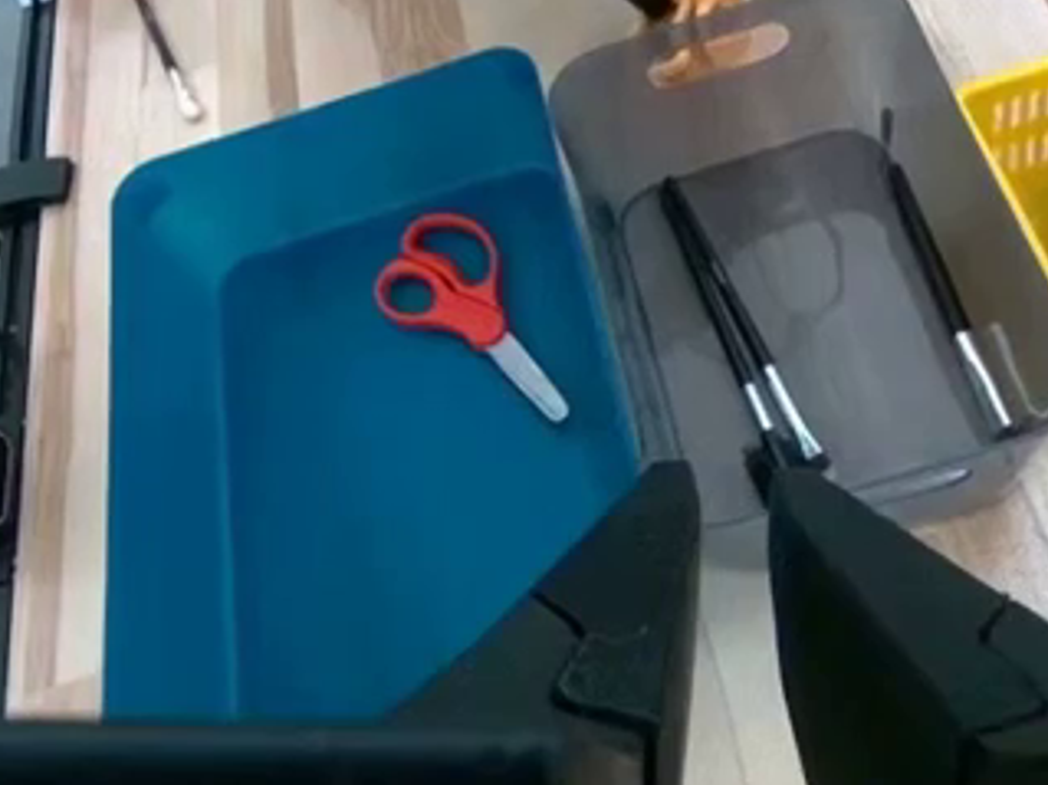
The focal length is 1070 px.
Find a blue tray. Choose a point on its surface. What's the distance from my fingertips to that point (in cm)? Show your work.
Where the fingertips would meet: pixel (737, 506), depth ≈ 10.9 cm
Blue tray: pixel (353, 497), depth ≈ 43.1 cm
Ahead = object depth − fingertip depth = 43.1 − 10.9 = 32.2 cm
Right of the fingertips ≈ -12.4 cm
Down from the fingertips ≈ 5.1 cm
Straight-line distance = √(ahead² + right² + down²) = √(32.2² + (-12.4)² + 5.1²) = 34.9 cm
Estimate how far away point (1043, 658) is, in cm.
6.5
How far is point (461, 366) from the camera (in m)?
0.452
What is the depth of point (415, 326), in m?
0.462
